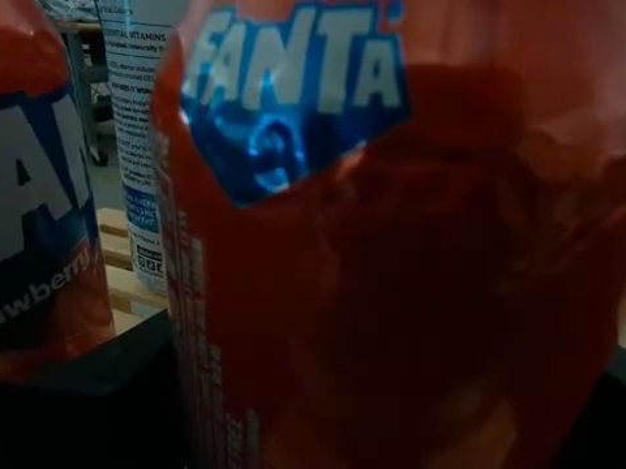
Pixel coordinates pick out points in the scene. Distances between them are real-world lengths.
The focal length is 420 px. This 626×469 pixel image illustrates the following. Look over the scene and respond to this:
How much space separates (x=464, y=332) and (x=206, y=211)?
0.115ft

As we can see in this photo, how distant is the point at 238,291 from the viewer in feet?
0.18

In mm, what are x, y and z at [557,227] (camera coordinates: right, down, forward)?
(27, -1, 47)

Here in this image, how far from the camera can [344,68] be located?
0.05 m

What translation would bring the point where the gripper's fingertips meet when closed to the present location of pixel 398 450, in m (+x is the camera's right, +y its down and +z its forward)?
(0.001, 0.011, -0.049)

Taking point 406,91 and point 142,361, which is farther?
point 142,361

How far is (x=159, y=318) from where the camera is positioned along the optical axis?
83 millimetres

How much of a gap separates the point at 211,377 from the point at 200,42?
0.04m

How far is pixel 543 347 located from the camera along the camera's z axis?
0.05 meters

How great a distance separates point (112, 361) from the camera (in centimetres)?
6.5

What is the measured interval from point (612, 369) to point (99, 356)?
8.1 cm

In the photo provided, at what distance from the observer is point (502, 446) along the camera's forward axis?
6.0 centimetres

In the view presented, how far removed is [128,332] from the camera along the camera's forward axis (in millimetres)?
76

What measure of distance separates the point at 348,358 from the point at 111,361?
38 millimetres

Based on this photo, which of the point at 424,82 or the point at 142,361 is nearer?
the point at 424,82

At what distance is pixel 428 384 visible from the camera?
5.4 cm

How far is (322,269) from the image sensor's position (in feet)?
0.16

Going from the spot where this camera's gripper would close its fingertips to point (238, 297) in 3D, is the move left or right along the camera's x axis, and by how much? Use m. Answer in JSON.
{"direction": "left", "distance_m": 0.021}

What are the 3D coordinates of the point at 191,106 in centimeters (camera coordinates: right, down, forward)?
(-1.5, -1.5, 5.1)

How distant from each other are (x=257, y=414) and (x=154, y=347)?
22 millimetres

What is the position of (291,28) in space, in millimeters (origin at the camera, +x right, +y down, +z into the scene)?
(-2, -23, 47)

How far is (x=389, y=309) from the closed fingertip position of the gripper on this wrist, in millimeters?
60
